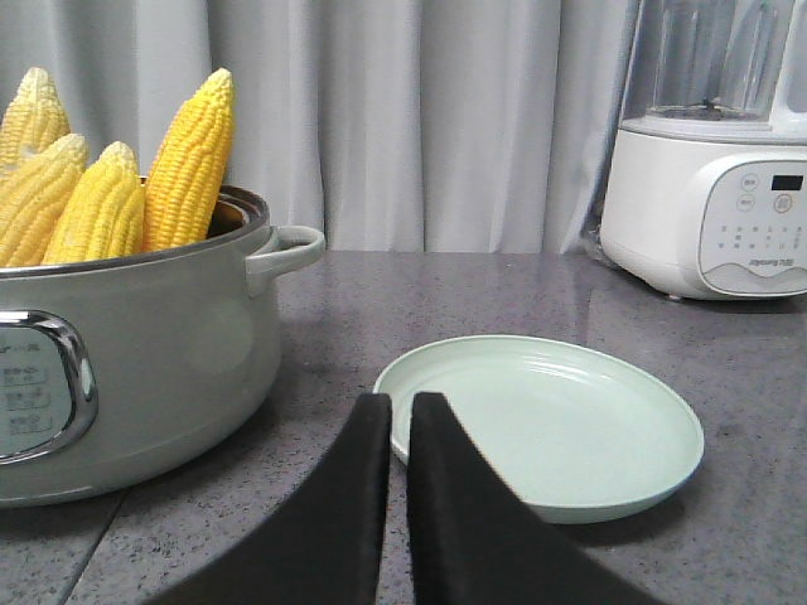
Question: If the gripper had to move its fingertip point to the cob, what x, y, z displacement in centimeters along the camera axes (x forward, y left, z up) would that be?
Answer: (24.1, 17.5, 6.3)

